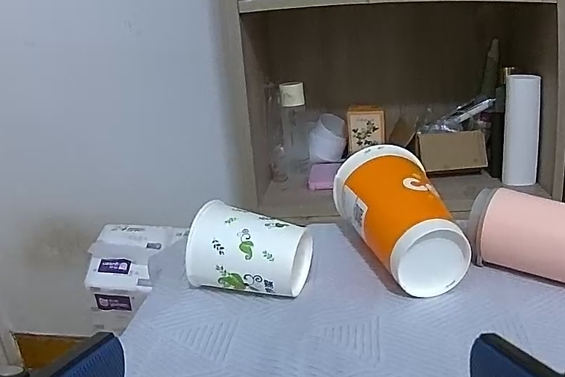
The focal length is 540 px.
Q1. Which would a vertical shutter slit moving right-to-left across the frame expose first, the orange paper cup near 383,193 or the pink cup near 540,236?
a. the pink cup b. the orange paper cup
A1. a

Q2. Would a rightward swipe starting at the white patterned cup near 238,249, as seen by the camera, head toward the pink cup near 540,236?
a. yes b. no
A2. a

